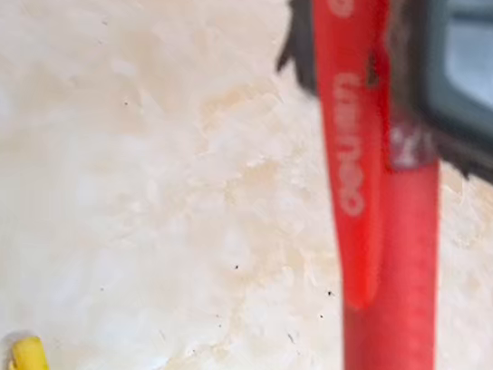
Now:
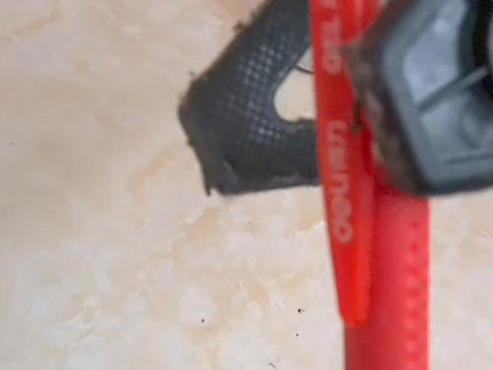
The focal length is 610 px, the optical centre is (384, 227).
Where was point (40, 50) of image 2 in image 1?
out of view
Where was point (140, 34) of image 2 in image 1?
out of view
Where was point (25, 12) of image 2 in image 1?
out of view
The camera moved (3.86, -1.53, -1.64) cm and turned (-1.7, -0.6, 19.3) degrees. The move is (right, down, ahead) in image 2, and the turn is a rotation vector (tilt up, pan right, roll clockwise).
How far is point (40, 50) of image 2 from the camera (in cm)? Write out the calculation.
Same point in image 1: out of view, so can't triangulate
Estimated depth ~ 44.4 cm
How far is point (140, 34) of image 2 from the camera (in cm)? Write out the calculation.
Same point in image 1: out of view, so can't triangulate
Estimated depth ~ 50.6 cm
